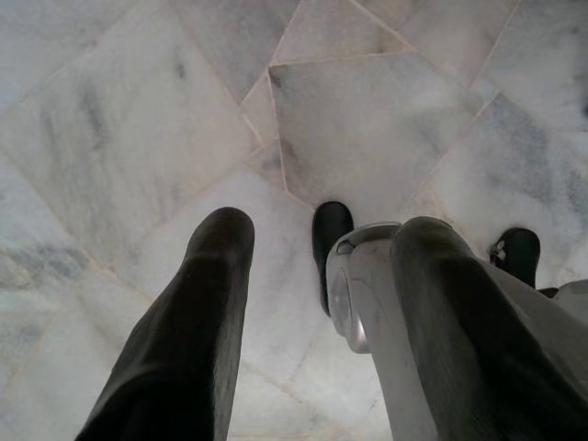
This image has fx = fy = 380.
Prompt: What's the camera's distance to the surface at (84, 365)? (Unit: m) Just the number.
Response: 0.667

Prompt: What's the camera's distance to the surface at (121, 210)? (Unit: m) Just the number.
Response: 0.645

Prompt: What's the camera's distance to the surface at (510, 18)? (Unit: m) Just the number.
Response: 0.606

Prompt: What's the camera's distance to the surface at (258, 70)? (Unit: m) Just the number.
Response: 0.620

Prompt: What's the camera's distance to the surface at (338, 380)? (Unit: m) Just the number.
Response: 0.647

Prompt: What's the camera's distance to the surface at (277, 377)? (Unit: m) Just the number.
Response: 0.651

